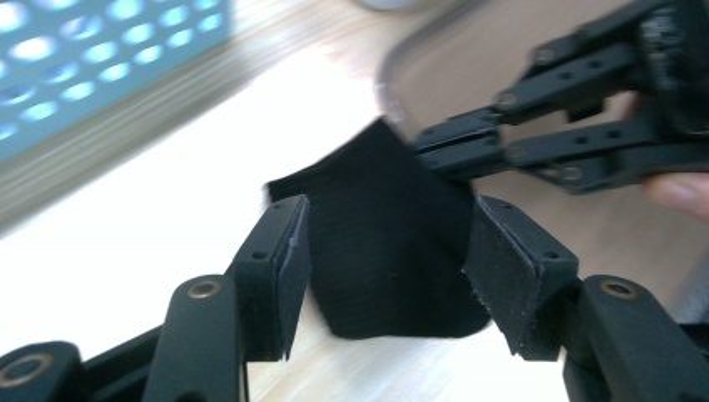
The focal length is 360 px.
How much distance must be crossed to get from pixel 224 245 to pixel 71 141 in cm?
7.9

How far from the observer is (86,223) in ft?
0.503

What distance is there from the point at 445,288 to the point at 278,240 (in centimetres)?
12.5

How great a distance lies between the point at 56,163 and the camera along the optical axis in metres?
0.153

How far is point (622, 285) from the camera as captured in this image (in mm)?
63

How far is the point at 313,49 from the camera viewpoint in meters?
0.196

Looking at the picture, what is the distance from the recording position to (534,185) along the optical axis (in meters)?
0.223

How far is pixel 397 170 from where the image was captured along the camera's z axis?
17.3 centimetres

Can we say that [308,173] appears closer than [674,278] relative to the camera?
Yes

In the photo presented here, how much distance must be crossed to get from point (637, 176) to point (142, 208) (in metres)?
0.200

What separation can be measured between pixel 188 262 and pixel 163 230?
1.8cm

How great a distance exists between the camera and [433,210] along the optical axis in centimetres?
17.4

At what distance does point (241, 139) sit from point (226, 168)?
0.016 m

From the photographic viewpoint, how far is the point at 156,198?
0.534ft

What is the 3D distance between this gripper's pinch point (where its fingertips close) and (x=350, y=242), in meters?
0.063

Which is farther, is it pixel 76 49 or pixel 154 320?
pixel 154 320

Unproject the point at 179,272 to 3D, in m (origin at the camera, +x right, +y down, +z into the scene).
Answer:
(-0.078, 0.032, 0.161)

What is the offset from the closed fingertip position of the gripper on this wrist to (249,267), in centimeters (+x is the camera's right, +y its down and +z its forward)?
(-2.9, 0.5, -4.6)

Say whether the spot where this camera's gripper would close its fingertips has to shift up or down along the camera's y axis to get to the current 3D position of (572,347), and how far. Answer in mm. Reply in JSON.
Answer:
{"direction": "down", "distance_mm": 19}

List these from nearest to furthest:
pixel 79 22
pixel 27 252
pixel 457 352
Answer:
1. pixel 79 22
2. pixel 27 252
3. pixel 457 352

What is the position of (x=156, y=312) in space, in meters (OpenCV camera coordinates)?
(-0.086, 0.048, 0.156)

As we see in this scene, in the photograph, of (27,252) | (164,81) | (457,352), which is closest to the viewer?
(27,252)

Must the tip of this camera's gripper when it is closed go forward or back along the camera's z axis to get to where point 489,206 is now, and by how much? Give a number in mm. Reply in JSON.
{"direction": "back", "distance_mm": 21}

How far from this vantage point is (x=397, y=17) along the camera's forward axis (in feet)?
0.704

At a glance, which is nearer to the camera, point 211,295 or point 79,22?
point 211,295

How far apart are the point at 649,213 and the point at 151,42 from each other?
31.2 cm

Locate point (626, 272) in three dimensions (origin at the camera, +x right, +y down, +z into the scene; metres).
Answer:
(0.177, 0.046, 0.234)
